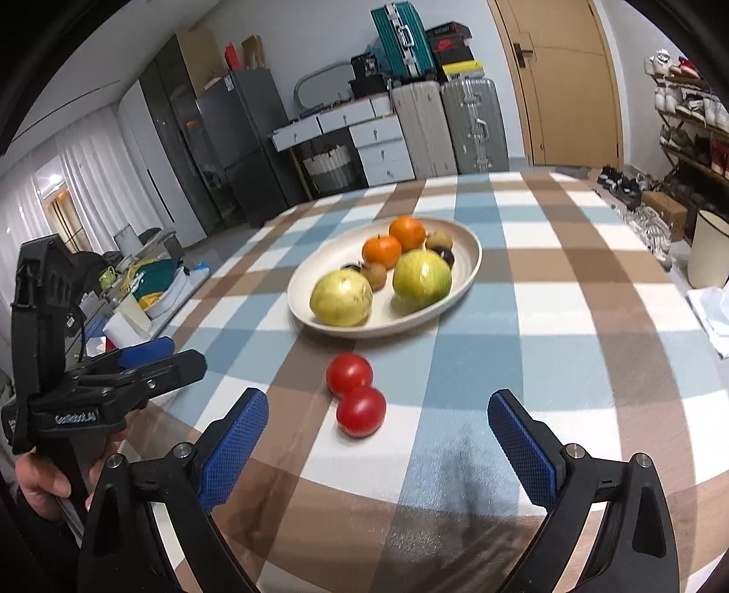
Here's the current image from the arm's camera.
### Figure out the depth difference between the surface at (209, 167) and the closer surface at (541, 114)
That's about 0.66 m.

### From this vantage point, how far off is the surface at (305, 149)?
Looks like 2.02 m.

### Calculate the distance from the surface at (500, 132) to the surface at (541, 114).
Best guess: 0.66 m.

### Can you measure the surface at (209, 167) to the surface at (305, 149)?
Just about 1.05 m.

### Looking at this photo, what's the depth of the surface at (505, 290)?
The surface at (505, 290) sits about 0.23 m away.

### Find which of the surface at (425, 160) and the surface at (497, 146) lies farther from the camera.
The surface at (425, 160).

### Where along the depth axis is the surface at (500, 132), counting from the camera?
Estimated at 1.31 m.

